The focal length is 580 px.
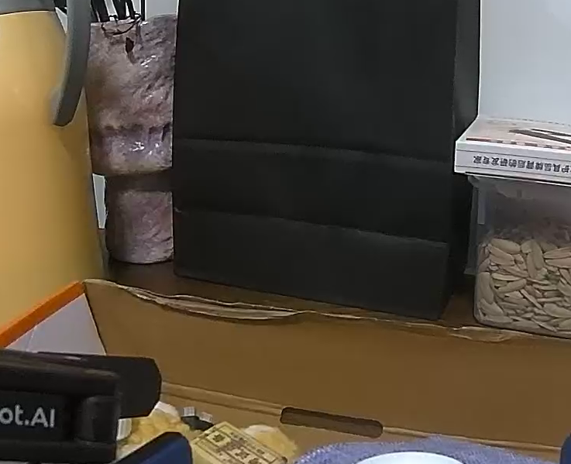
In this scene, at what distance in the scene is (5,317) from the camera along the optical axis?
39.1 cm

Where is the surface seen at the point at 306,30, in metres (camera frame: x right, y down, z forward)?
(0.011, -0.140, 0.384)

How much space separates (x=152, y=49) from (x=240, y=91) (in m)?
0.103

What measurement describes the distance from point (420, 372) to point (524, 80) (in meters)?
0.274

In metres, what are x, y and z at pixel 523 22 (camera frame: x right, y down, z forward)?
(0.180, -0.170, 0.409)

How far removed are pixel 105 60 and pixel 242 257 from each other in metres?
0.216

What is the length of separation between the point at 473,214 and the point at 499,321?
81mm

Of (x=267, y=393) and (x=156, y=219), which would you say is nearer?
(x=267, y=393)

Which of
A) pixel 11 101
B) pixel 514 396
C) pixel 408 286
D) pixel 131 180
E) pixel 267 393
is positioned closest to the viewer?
pixel 514 396

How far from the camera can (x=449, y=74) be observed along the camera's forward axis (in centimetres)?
34.2

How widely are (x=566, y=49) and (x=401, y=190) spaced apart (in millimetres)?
182

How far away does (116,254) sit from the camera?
55.2cm

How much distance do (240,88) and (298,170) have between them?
7.7 cm

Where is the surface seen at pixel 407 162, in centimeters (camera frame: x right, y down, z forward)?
(8.1, -4.8, 38.2)

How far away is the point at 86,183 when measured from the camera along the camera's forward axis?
0.440 m

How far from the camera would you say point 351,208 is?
41.9 centimetres

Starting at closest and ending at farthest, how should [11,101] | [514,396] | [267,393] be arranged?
[514,396], [267,393], [11,101]

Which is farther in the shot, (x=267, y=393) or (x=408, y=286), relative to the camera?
(x=408, y=286)

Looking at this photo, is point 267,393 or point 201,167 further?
point 201,167

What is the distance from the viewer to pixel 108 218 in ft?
1.802

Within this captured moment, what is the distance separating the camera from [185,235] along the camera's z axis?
50.1 cm

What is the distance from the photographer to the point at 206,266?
0.500 m

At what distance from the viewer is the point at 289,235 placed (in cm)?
45.3
